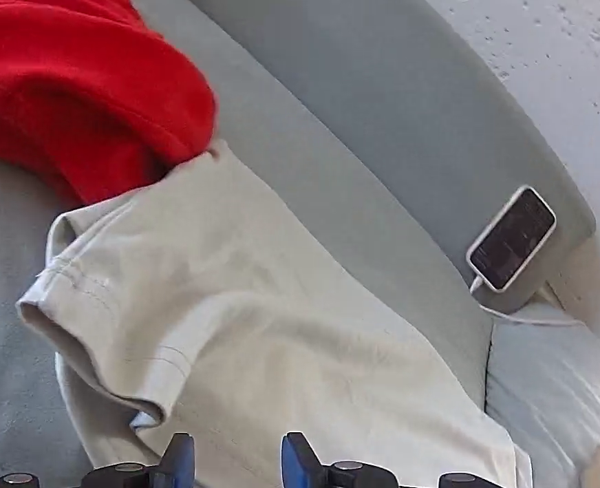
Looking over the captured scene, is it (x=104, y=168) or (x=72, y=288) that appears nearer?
(x=72, y=288)

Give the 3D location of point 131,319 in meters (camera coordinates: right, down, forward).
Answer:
(-0.056, 0.024, 0.163)

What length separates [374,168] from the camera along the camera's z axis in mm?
737

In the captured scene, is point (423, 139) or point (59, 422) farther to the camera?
point (423, 139)

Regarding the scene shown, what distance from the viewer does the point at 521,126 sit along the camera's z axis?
74.3cm

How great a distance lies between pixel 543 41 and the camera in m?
0.775

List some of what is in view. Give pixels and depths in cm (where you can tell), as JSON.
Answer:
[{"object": "cream T-shirt", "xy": [277, 335]}, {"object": "crumpled red garment", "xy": [50, 67], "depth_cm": 16.7}, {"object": "phone", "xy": [510, 238], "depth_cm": 73.2}]

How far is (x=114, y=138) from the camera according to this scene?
0.193 m

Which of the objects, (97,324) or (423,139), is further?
(423,139)

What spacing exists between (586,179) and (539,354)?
38.0cm

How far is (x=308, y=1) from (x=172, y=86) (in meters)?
0.599

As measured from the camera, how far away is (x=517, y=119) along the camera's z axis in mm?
743

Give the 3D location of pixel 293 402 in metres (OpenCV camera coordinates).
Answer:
(-0.002, 0.074, 0.232)

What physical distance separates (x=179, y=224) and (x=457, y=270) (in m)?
0.606

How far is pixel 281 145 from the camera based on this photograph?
1.703 ft

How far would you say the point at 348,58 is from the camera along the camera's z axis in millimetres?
728

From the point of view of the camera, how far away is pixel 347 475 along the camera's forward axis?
97mm

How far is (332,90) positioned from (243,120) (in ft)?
0.916
